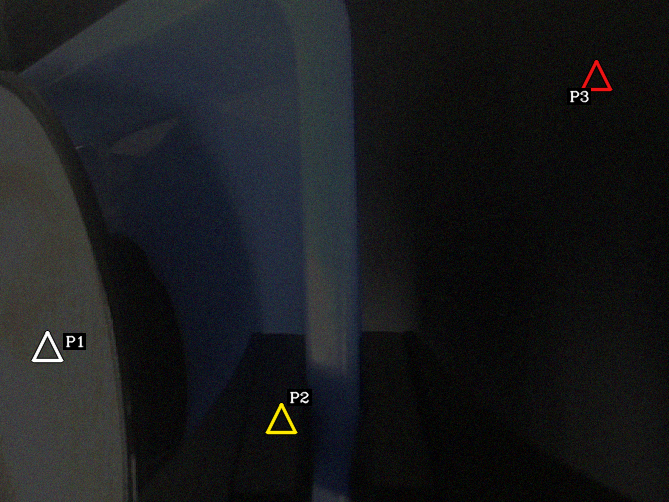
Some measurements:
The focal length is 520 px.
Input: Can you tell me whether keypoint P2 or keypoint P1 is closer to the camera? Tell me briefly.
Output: Keypoint P2.
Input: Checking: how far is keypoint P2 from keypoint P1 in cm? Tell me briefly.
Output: 14 centimeters
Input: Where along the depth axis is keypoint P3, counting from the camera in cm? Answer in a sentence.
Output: It's 26 centimeters away.
